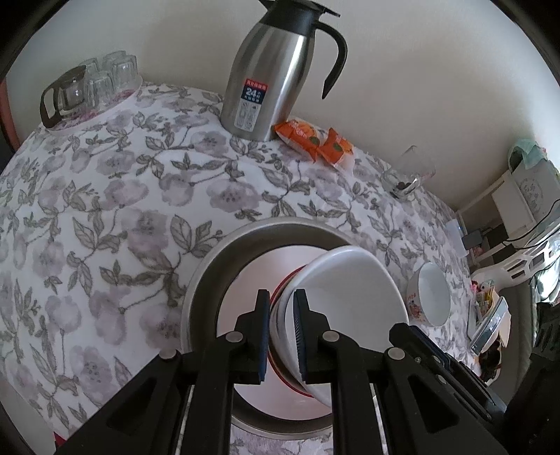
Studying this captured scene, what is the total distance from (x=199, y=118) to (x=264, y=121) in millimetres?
133

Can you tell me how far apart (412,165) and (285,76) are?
29.5 centimetres

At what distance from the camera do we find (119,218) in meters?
0.22

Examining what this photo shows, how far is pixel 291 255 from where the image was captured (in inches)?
8.56

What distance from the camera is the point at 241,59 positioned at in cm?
23.5

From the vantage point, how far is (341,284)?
0.17 metres

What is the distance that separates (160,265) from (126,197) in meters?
0.11

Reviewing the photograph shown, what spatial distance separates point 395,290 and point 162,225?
26.1cm

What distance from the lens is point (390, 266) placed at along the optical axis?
1.109 ft

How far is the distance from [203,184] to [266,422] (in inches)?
11.70

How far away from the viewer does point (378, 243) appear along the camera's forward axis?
0.35 m

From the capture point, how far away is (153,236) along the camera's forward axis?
231 mm

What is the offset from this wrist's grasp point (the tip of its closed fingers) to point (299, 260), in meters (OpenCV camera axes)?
(0.021, -0.014, 0.091)

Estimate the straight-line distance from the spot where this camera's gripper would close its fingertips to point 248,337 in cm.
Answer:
5.2

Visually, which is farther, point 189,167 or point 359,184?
point 359,184

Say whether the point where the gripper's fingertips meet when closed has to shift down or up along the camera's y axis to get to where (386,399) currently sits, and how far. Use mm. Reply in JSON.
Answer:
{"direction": "down", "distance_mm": 19}

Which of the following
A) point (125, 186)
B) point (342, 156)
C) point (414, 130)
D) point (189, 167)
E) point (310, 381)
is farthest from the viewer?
point (414, 130)

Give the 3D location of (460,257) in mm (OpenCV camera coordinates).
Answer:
(522, 48, 457)

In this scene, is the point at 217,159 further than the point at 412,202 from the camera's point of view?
No

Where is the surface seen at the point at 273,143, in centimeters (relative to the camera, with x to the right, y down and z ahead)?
(-1.0, -18.1, 37.2)

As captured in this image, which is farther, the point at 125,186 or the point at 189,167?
the point at 189,167

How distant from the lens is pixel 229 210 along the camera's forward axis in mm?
282

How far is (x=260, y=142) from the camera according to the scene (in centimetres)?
36.2

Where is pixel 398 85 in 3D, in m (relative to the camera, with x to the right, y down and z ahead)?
(0.270, -0.353, 0.335)

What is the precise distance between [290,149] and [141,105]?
33.7 centimetres

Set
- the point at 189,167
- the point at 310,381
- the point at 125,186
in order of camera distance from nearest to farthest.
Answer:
1. the point at 310,381
2. the point at 125,186
3. the point at 189,167

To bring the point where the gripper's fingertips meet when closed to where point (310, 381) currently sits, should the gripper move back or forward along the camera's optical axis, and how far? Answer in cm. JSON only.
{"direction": "back", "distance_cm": 6.6}
